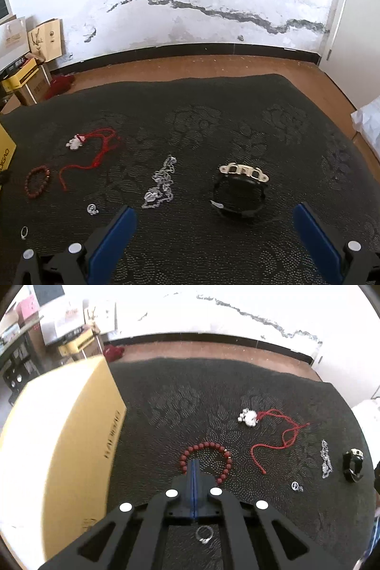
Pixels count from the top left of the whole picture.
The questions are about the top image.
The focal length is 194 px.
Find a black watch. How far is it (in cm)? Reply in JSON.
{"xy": [240, 192], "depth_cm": 20.7}
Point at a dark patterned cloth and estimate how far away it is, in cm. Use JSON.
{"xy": [215, 277], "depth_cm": 17.1}
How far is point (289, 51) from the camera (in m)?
1.425
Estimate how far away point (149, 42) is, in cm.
126.5
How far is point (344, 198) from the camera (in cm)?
23.0
